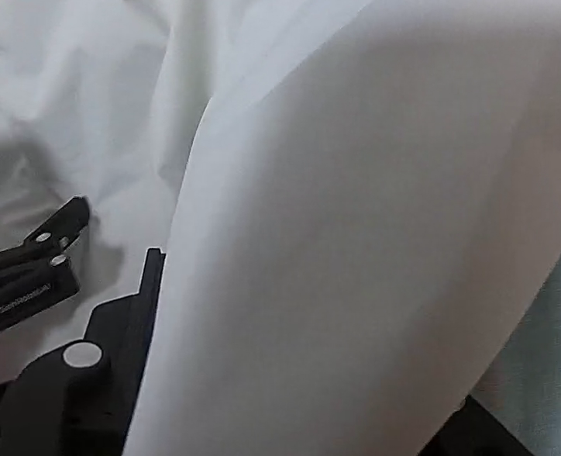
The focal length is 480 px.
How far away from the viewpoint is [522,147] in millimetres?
53

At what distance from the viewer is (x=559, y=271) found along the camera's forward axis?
192 millimetres

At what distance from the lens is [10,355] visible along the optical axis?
26.5 cm

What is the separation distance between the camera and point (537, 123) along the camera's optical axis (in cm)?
5.2

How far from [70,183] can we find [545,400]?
28.8 centimetres

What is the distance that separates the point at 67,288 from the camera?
22.5 cm

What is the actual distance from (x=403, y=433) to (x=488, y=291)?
0.073 feet

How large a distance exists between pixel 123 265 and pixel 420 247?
0.225 metres

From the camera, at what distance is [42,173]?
0.899 ft

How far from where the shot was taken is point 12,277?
20.6 cm

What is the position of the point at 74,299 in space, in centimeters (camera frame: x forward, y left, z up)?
(25.9, 11.8, -4.6)

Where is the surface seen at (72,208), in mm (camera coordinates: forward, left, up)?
(251, 118, 9)

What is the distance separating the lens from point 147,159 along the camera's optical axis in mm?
253

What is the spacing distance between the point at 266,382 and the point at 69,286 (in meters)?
0.200

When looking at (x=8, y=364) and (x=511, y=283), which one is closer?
(x=511, y=283)

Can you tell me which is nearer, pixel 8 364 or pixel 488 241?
pixel 488 241

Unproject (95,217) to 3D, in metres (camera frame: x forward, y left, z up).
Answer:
(0.262, 0.107, 0.004)

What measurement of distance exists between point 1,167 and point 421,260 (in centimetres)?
30.0

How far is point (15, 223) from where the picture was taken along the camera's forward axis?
276 mm

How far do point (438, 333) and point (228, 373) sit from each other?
0.087 ft

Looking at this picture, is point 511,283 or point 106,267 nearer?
point 511,283
